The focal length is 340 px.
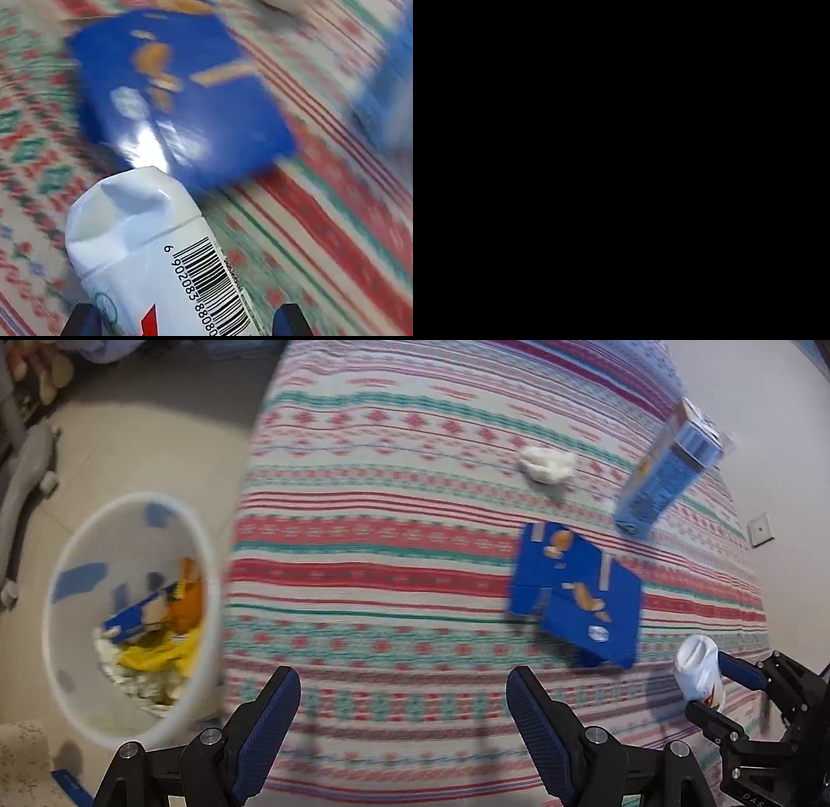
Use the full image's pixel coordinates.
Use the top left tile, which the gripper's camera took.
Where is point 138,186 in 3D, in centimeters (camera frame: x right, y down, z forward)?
(-1.7, 0.4, 9.3)

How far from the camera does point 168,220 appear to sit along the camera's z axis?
0.301 ft

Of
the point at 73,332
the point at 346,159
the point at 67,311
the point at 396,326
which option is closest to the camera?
the point at 73,332

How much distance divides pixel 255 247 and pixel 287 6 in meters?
0.144

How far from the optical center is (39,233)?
0.409 ft

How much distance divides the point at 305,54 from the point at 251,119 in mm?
71

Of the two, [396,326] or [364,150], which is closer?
[396,326]

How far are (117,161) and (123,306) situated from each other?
0.205 ft

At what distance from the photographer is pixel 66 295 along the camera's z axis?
0.388 feet

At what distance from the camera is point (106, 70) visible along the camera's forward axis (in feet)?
0.471

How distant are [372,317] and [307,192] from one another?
6.0cm

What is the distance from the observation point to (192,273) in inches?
3.55

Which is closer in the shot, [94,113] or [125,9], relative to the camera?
[94,113]

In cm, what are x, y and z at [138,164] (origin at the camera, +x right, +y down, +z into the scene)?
(-2.4, -0.2, 13.5)

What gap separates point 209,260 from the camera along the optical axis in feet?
0.309

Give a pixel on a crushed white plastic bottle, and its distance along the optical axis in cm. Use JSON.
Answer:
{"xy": [171, 305], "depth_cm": 8.7}

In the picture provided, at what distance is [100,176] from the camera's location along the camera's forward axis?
13.9cm

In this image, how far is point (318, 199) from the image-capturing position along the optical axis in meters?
0.157
